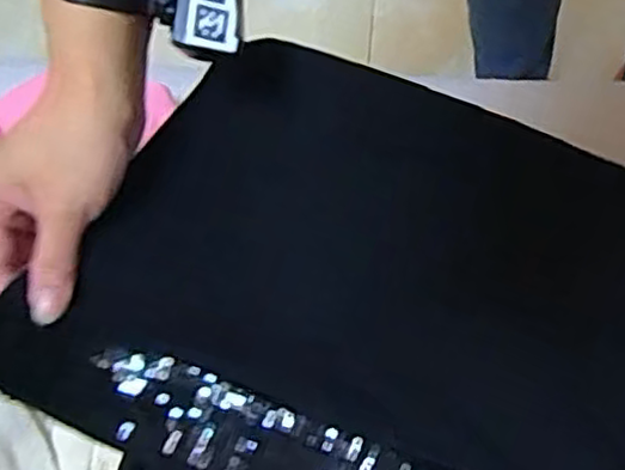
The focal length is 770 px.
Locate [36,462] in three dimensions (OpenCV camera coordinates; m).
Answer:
(-0.185, 0.155, 0.529)

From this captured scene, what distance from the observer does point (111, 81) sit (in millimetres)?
385

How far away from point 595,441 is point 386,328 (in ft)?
0.413

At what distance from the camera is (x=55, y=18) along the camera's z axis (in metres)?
0.381

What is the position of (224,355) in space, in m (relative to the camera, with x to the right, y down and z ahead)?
(-0.045, 0.064, 0.405)

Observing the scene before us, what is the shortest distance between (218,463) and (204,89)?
216 millimetres

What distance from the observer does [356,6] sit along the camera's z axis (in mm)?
1237

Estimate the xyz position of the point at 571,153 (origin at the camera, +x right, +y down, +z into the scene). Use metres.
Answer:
(0.157, -0.049, 0.455)

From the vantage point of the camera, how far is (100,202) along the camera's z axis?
1.287 feet

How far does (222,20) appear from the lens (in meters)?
0.394

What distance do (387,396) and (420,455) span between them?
0.116 feet

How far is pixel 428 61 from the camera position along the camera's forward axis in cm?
120.1

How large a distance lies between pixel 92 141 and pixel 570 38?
3.044ft

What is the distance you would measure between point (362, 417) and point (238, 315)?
0.291 feet

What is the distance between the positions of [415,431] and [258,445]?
80 mm

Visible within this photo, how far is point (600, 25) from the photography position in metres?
1.124

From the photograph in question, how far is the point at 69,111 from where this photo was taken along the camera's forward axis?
38.5 centimetres

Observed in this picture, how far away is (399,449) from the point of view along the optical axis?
372 mm
